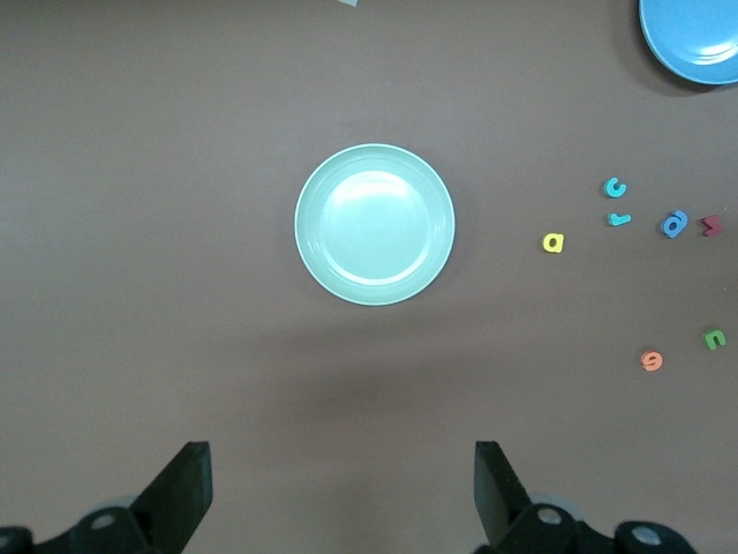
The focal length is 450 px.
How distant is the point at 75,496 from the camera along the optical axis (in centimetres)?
62.1

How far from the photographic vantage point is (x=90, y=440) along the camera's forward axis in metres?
0.610

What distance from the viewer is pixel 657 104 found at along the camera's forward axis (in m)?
0.558

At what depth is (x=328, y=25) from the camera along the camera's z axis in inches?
21.35

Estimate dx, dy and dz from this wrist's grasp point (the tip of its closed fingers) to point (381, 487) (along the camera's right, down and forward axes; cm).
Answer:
(2.2, 22.5, 45.9)

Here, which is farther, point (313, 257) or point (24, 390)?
point (24, 390)

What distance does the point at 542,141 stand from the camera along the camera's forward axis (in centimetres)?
56.3

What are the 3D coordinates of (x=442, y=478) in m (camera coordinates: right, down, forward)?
(0.097, 0.274, 0.622)

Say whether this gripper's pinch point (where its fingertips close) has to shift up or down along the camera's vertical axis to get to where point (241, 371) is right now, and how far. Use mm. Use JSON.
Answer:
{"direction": "down", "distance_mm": 57}

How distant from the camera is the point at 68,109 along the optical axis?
1.812 ft

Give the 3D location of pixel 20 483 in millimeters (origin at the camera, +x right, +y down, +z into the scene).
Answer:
(-490, 279, 617)

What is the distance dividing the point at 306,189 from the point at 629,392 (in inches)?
20.15

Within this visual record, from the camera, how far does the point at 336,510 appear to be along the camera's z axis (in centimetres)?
62.8

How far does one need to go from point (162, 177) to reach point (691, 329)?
2.382ft

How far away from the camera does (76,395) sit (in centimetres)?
60.2

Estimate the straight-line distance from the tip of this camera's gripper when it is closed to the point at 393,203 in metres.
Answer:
0.434

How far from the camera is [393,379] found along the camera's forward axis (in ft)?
1.978

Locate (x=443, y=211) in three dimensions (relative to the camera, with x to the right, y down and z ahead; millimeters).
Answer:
(88, -87, 556)

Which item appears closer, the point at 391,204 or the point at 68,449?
the point at 391,204

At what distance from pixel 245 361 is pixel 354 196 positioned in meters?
0.262

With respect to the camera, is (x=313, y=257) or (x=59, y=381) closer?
(x=313, y=257)

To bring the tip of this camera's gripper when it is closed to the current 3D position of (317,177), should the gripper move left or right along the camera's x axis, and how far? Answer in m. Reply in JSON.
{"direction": "left", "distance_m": 0.057}

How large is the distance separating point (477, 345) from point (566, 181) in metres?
0.241

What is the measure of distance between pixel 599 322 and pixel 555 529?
22.10 inches

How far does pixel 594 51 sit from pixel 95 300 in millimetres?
713
